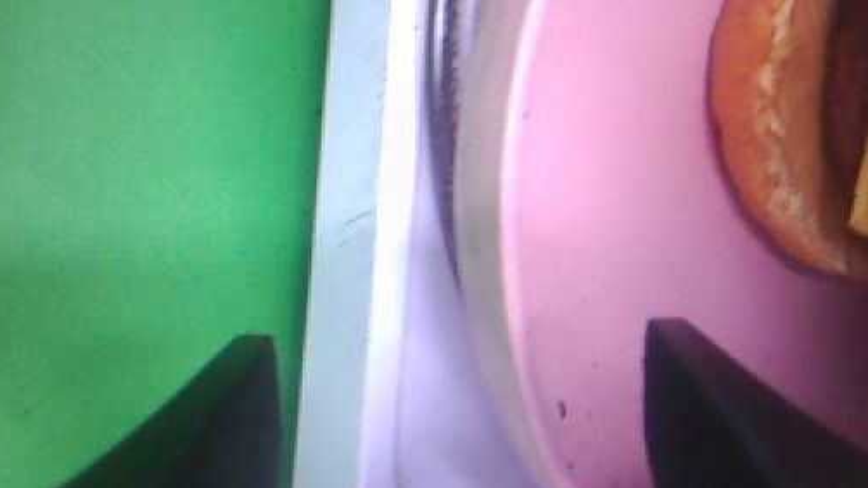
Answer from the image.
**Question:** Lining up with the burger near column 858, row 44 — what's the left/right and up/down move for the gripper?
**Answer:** Right 9.6 centimeters, up 2.5 centimeters

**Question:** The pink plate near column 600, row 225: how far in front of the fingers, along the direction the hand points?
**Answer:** 8.1 centimeters

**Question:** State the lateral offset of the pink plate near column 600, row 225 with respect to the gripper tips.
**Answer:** Right 3.6 centimeters

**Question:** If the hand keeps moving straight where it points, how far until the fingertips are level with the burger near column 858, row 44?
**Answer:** 9.5 centimeters

